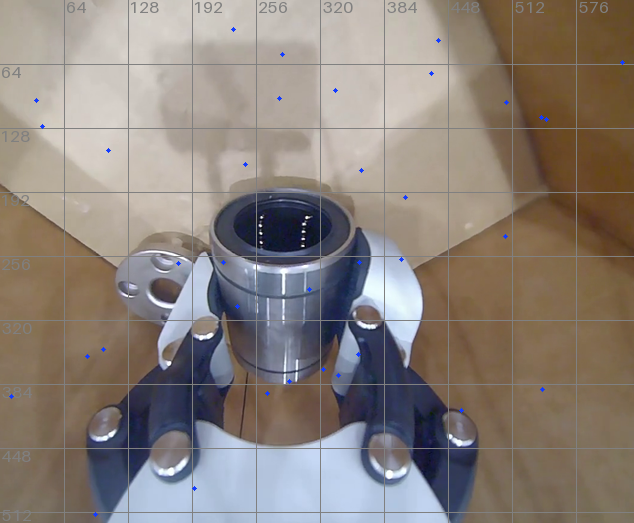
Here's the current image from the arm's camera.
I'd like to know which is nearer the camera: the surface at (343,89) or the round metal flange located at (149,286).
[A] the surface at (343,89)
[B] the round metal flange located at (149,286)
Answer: [A]
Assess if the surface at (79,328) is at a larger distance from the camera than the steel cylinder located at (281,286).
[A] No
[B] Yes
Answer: [B]
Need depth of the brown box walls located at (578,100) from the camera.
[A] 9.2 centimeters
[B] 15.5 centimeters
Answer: [A]
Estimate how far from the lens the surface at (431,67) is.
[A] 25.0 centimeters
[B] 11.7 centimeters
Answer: [B]
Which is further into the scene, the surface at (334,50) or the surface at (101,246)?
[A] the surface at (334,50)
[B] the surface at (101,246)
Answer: [B]
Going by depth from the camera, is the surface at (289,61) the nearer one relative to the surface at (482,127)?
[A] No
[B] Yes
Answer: [B]
